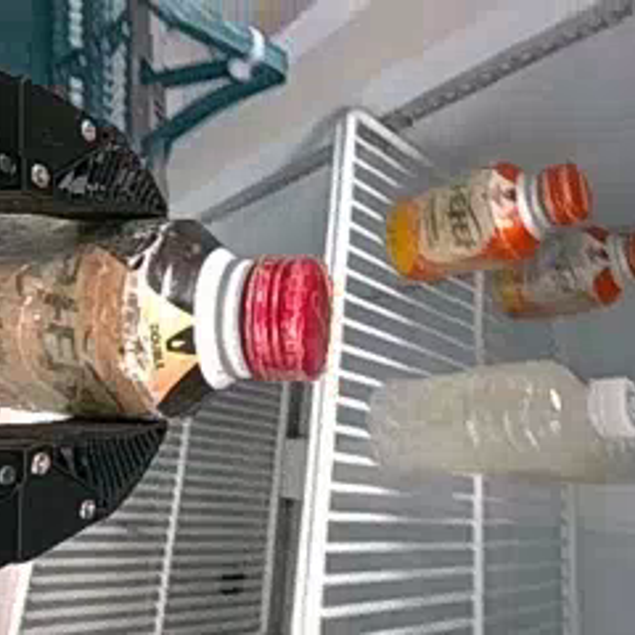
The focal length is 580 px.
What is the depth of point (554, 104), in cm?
40.7
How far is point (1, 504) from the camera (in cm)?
11.7
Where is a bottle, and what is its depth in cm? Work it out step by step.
Location: (472, 226)
Opposite edges: (389, 256), (585, 182)
Apparent span = √((585 − 389)² + (256 − 182)²) = 210 px
Physical span ≈ 13.3 cm
Depth = focal length × physical span ÷ apparent span = 580 × 13.3 ÷ 210 = 36.7 cm
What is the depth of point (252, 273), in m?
0.17
